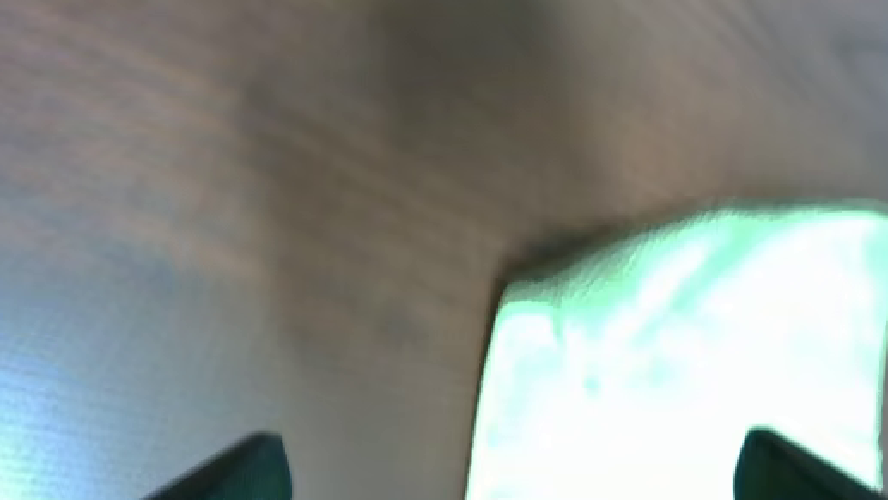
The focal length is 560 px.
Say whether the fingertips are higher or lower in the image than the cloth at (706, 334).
lower

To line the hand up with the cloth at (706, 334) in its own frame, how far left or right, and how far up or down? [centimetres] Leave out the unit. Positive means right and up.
(+10.7, -9.2)

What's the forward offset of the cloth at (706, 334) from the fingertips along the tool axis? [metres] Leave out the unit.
0.175

